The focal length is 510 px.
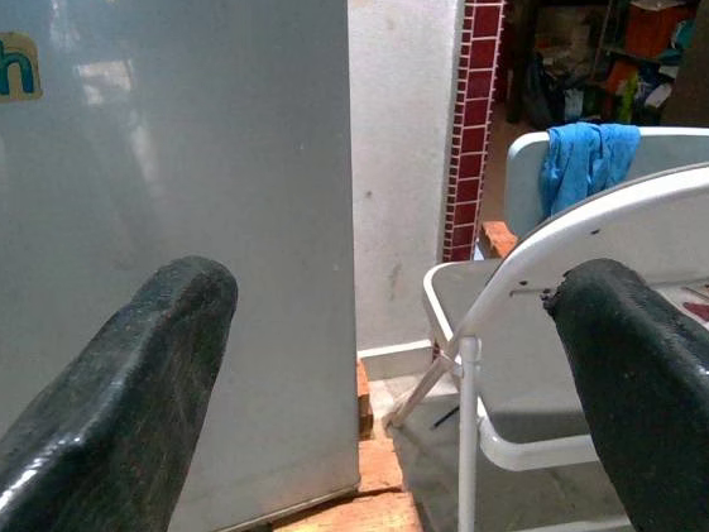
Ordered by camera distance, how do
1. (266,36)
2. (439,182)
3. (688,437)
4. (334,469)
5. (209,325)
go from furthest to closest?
(439,182) > (334,469) > (266,36) > (209,325) > (688,437)

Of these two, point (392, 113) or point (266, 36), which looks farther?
point (392, 113)

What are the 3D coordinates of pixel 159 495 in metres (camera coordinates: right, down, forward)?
(-0.027, 0.032, 0.072)

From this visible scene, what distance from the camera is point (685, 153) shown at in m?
0.824

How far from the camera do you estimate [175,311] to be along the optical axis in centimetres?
7.6

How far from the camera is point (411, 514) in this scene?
72.9 cm

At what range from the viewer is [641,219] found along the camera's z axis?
0.405m

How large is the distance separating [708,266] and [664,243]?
98 mm

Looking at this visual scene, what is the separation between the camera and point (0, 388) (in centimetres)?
46.4

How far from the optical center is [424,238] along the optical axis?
1064 millimetres

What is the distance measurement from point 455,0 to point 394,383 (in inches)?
31.87

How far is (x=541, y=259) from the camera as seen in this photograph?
0.441m

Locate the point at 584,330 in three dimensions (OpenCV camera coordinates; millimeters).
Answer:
(41, 11, 90)

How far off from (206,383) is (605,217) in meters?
0.384

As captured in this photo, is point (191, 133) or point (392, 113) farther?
point (392, 113)

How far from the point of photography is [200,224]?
456 millimetres

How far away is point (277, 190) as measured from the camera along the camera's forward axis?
467 millimetres

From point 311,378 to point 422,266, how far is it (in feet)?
1.816

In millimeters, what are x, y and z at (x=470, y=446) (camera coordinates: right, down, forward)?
(142, 221, 628)

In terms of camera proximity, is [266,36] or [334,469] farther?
[334,469]

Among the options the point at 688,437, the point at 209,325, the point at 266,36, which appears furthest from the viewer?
the point at 266,36

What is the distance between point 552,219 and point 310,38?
0.811 feet

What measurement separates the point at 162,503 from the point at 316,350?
512 millimetres
